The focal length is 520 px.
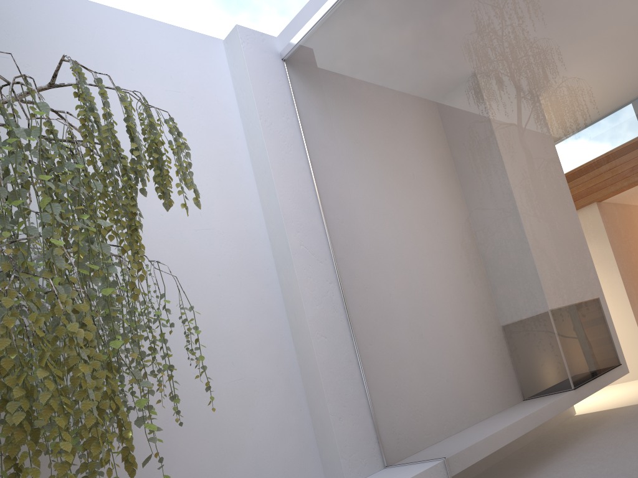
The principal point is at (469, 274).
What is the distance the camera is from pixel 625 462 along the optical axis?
223 cm

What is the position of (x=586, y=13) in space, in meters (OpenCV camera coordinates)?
(0.49, -1.11, 2.23)

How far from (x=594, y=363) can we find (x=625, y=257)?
18.9 inches

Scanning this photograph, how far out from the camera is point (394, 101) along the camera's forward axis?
116 inches

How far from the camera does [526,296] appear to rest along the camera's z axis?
8.15 feet

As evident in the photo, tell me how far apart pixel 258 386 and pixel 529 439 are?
5.02ft

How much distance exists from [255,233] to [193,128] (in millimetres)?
710

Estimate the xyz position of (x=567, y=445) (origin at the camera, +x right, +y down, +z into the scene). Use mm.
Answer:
(476, 783, 2397)

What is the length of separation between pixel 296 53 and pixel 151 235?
154 cm

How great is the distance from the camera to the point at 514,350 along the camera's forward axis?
2542mm

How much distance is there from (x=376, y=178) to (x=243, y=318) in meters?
1.09

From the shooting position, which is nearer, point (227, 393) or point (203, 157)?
point (227, 393)

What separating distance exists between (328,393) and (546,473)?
1.32 metres

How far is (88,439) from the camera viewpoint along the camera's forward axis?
1020mm

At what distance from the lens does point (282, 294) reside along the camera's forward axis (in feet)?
10.5

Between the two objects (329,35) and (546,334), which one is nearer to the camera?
(546,334)

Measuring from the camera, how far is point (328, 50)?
10.7 feet

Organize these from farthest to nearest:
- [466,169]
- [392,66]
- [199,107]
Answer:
[199,107] → [392,66] → [466,169]

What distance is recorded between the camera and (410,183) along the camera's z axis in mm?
2903

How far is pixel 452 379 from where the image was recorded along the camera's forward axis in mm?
2799

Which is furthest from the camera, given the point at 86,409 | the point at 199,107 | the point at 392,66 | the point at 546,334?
the point at 199,107

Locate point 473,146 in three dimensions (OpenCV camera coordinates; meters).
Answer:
(0.02, -0.64, 2.63)

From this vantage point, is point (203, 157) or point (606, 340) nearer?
point (606, 340)
